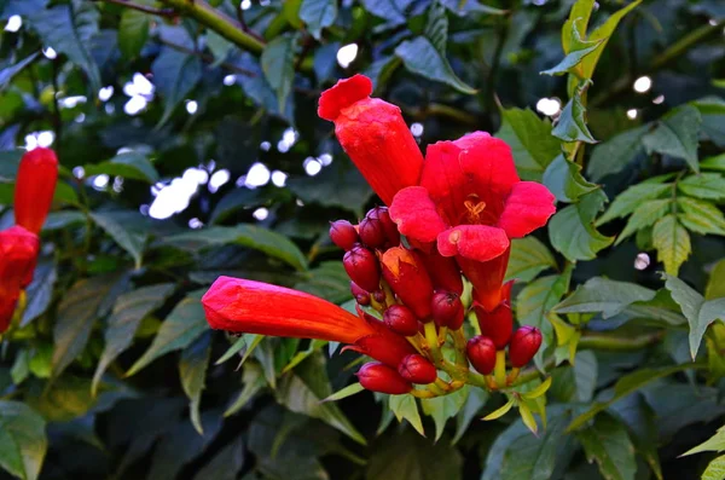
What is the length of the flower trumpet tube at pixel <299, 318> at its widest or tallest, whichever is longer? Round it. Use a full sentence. Physically, the flower trumpet tube at pixel <299, 318> is about 3 inches in length.
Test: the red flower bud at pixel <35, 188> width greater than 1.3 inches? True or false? false
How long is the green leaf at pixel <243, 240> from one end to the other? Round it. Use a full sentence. The true length of the green leaf at pixel <243, 240>, not its pixel size, is 2 inches.
